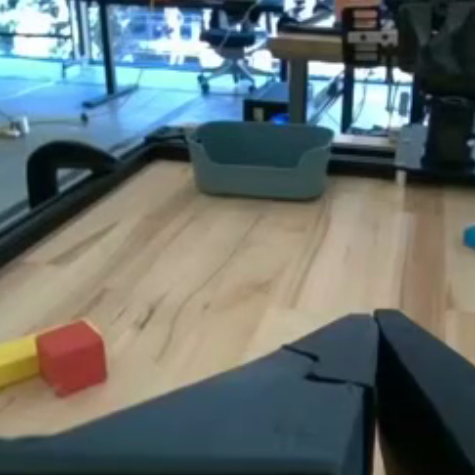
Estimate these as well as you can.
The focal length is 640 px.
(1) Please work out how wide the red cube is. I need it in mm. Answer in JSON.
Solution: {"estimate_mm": 37}
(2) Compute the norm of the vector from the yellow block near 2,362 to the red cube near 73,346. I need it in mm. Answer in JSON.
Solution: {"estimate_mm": 45}
